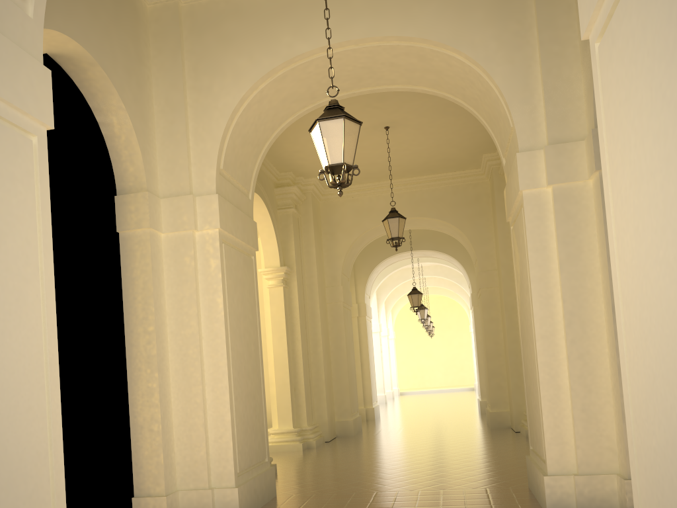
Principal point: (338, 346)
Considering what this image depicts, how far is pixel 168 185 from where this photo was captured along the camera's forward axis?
23.4ft

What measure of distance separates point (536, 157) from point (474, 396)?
77.0 ft

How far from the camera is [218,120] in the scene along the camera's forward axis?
7.16 meters

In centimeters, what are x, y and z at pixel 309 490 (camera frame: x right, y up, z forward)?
(-43, -213, 856)

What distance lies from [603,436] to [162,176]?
19.5 ft

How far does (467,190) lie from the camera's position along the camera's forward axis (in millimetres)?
14939

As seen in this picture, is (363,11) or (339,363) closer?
(363,11)

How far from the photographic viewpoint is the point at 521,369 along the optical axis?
13594 mm

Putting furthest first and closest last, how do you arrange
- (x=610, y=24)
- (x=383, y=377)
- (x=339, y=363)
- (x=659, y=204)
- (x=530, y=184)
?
(x=383, y=377) > (x=339, y=363) > (x=530, y=184) > (x=610, y=24) > (x=659, y=204)

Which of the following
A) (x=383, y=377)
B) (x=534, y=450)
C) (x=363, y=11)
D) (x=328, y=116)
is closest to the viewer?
(x=328, y=116)

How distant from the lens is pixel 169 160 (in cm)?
715

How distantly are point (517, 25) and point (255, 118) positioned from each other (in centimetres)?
338

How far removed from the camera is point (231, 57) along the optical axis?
282 inches

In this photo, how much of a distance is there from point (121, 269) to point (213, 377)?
1.68m

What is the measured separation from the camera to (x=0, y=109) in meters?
3.64

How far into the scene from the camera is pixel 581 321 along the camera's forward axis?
244 inches

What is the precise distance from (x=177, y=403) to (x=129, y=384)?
604mm

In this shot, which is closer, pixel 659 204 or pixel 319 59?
pixel 659 204

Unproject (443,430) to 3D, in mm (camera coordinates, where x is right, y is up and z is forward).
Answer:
(2751, -2187, 15105)

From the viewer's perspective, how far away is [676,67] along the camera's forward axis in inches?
89.3

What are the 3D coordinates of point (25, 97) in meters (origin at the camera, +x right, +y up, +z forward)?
(-2.07, 1.64, 3.83)

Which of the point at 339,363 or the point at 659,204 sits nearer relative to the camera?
the point at 659,204

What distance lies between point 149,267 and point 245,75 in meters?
2.65
